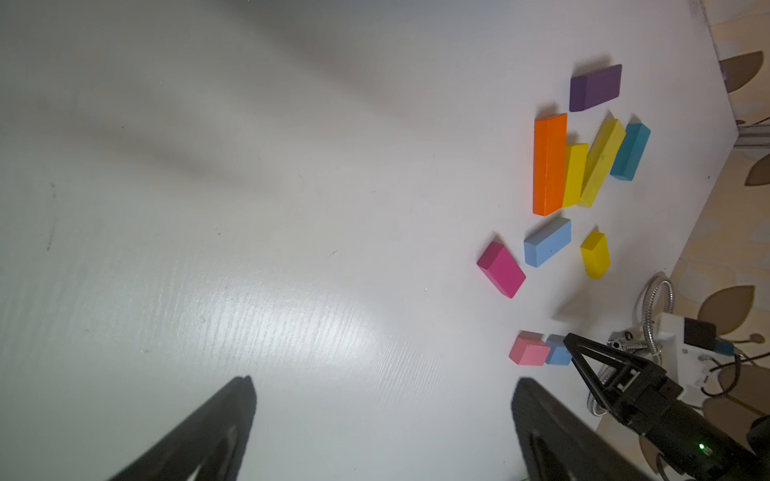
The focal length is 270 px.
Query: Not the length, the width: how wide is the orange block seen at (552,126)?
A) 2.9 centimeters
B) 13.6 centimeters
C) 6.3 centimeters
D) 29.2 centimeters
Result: A)
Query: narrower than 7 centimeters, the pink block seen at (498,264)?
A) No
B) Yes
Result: B)
